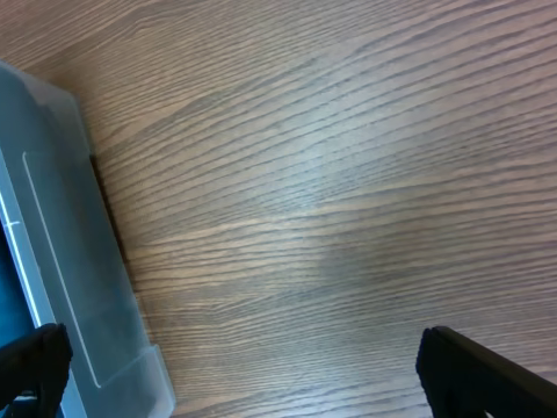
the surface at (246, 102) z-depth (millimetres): 341
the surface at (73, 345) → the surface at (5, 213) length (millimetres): 107
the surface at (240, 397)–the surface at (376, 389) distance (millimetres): 129
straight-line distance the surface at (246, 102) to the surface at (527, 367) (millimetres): 319
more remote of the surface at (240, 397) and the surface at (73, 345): surface at (240, 397)
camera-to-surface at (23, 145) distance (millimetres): 274
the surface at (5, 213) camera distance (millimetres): 239
